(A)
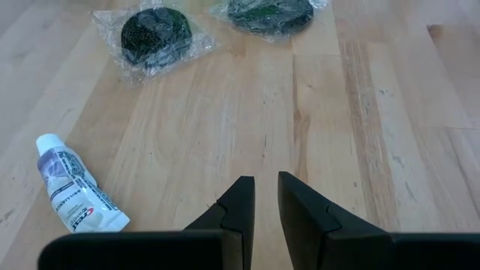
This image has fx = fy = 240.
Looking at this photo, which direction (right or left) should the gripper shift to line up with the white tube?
Left
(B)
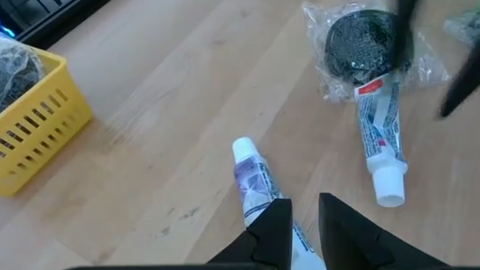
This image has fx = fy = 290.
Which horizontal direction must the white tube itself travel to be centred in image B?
Left
